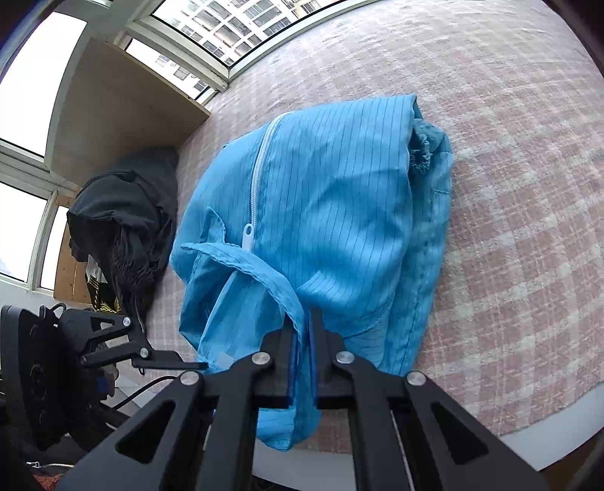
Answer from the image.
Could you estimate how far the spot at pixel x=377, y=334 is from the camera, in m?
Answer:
0.139 m
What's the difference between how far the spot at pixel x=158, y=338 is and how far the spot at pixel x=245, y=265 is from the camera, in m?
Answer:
0.222 m
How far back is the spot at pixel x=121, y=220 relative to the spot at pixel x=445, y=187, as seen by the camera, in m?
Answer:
0.183 m
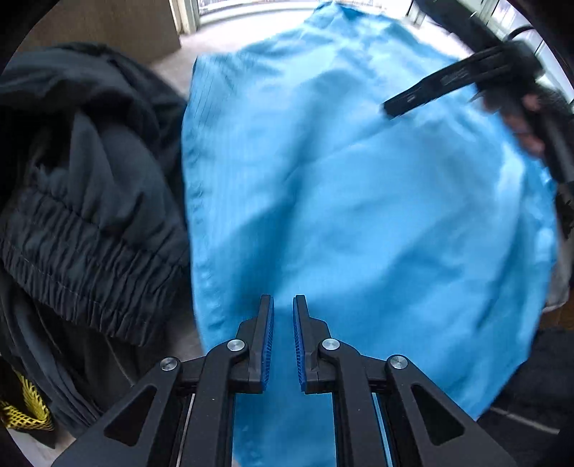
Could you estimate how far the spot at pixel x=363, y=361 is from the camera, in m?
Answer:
0.070 m
